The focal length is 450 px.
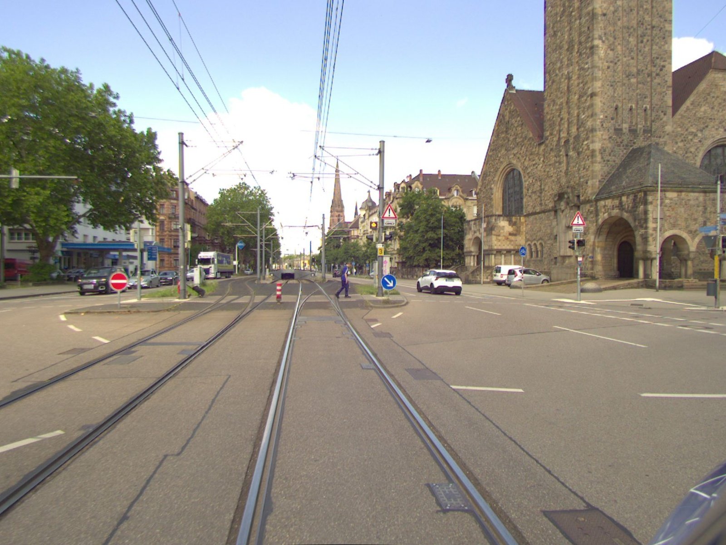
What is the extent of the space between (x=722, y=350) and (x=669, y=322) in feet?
16.9

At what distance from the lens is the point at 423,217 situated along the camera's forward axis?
60306mm

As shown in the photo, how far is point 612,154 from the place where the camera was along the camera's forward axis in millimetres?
36946

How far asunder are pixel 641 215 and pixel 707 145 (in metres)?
15.1

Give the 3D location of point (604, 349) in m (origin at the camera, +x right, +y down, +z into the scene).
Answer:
(4.53, 1.38, 8.72)

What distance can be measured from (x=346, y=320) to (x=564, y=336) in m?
5.52

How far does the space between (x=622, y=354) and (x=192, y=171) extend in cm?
1801

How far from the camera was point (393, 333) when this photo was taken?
10242 millimetres

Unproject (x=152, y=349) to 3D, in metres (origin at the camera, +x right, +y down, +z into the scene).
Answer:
(-3.80, 1.33, 7.99)

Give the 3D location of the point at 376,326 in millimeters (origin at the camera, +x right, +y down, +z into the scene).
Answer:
(336, 1296, 11306)

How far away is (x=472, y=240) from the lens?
2019 inches

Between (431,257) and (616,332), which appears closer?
(616,332)

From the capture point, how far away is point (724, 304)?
21.0m

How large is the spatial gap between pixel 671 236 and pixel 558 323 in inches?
1259

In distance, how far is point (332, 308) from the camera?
1618 cm

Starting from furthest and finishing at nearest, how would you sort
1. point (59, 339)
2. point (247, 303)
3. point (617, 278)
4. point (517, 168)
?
point (517, 168) → point (617, 278) → point (247, 303) → point (59, 339)

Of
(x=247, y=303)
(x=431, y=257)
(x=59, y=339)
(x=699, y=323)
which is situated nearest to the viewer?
(x=59, y=339)

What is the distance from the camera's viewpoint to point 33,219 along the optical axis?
1371 inches

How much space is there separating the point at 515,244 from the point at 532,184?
5.94 m

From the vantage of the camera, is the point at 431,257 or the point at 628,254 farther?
the point at 431,257

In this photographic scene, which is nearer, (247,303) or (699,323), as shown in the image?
(699,323)

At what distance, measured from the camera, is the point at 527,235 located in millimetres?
46683

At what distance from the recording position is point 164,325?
11346mm
